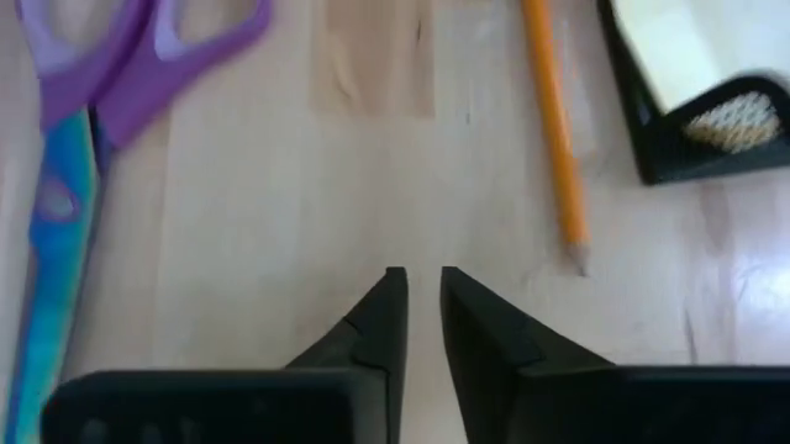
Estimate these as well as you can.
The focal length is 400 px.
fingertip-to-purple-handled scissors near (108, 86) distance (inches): 4.4
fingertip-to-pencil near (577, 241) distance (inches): 2.3
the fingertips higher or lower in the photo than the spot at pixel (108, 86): lower
